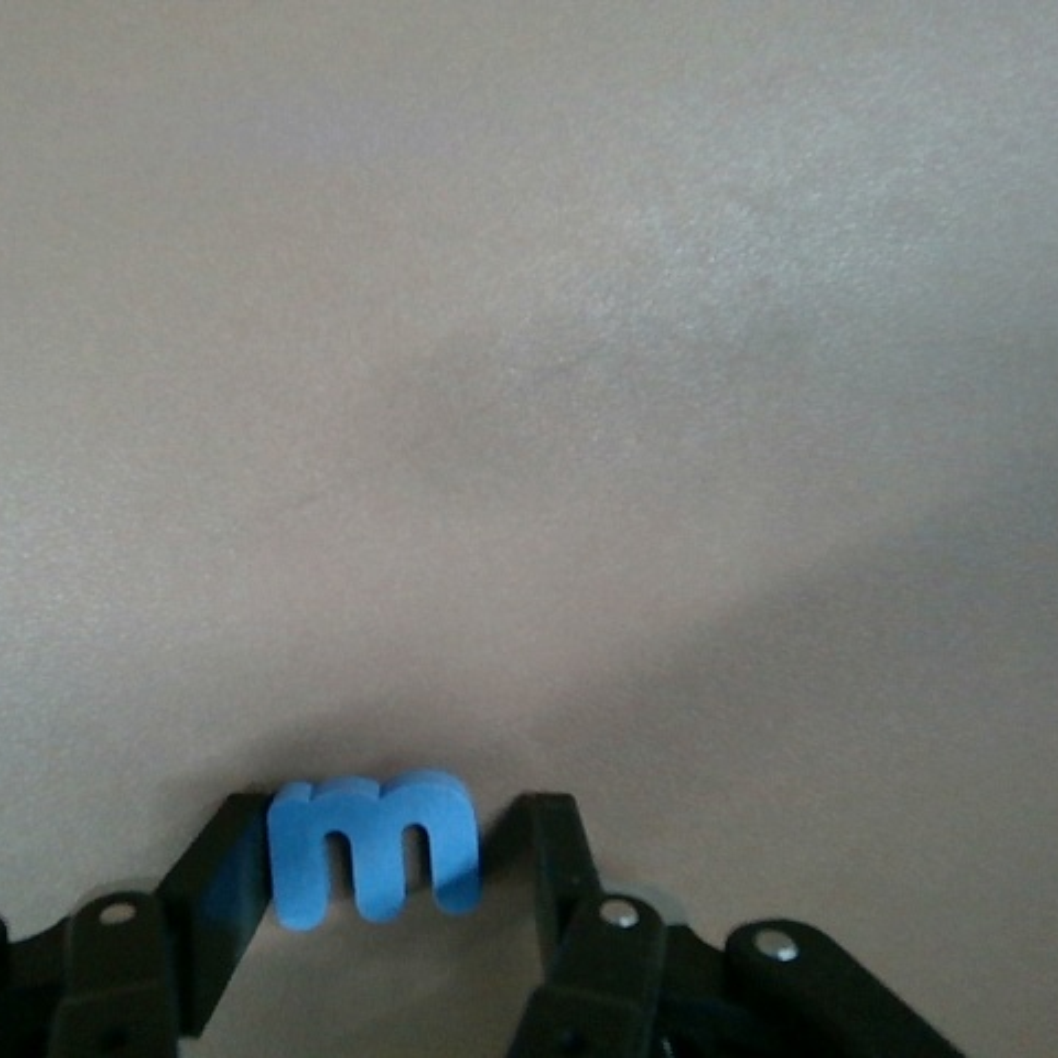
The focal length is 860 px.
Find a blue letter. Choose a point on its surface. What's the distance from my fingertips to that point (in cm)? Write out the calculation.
Where the fingertips would meet: at (400, 861), depth ≈ 16.4 cm
Blue letter: at (362, 810), depth ≈ 14.7 cm
Ahead = object depth − fingertip depth = 14.7 − 16.4 = -1.7 cm
Right of the fingertips ≈ -0.5 cm
Down from the fingertips ≈ -1.6 cm
Total distance = √(ahead² + right² + down²) = √((-1.7)² + (-0.5)² + (-1.6)²) = 2.4 cm
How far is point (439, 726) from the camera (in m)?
0.155
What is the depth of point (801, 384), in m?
0.155
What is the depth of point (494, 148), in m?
0.151
